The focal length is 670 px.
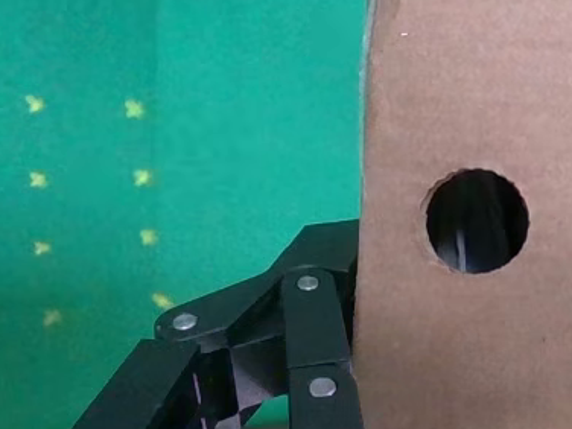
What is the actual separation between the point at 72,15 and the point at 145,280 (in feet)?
0.735

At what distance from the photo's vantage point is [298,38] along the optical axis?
600mm

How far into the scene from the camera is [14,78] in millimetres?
566

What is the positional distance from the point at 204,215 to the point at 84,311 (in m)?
0.113

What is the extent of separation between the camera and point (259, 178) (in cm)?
57.7

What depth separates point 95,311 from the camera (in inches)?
21.54

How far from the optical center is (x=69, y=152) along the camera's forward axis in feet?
1.843

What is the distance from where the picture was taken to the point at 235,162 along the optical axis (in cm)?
57.5

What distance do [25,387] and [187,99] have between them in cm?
24.9

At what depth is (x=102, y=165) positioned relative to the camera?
56.3 cm

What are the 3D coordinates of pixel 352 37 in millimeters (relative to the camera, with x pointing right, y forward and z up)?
(61, 607, 163)

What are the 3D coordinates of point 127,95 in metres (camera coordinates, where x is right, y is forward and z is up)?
(-0.125, 0.572, 0.098)

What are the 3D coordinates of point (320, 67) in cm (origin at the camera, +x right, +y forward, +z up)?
(3.2, 60.3, 13.3)

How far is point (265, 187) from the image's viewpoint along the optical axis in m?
0.578

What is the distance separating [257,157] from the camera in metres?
0.579

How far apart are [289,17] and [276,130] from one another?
0.106 meters
